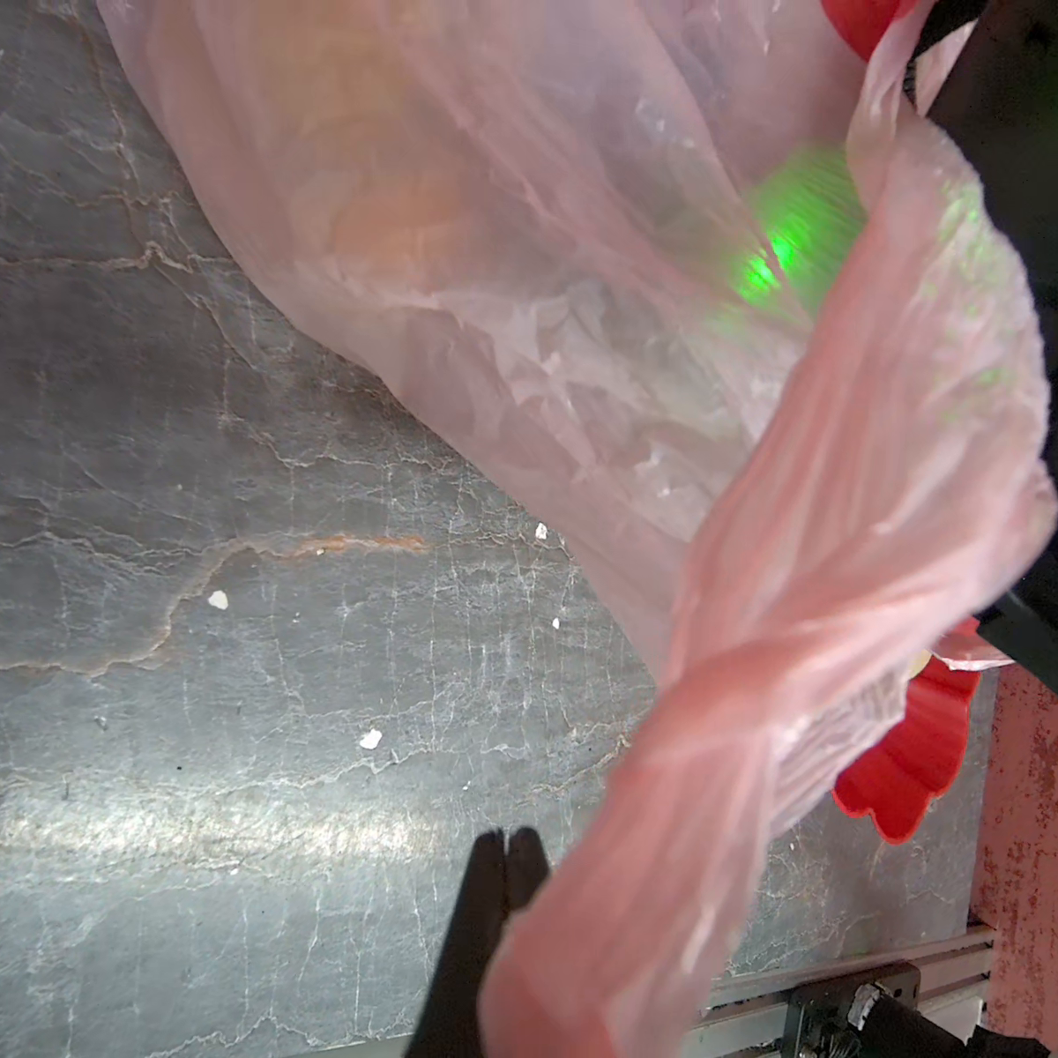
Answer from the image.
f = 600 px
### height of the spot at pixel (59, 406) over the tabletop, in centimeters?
0.0 centimetres

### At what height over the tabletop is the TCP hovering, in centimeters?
15.2 centimetres

